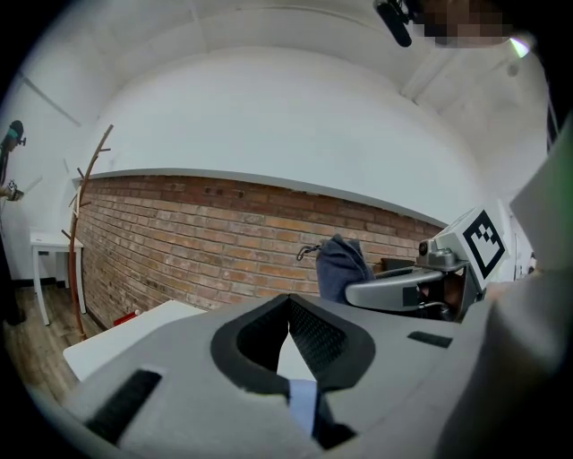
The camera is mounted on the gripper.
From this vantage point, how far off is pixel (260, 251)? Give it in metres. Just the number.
0.645
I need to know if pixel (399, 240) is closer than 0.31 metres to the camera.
No.
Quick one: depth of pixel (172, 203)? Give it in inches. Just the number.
25.2
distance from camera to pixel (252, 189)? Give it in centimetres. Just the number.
68.2
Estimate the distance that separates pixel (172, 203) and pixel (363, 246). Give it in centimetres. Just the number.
111.9
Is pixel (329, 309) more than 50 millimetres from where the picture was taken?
Yes.
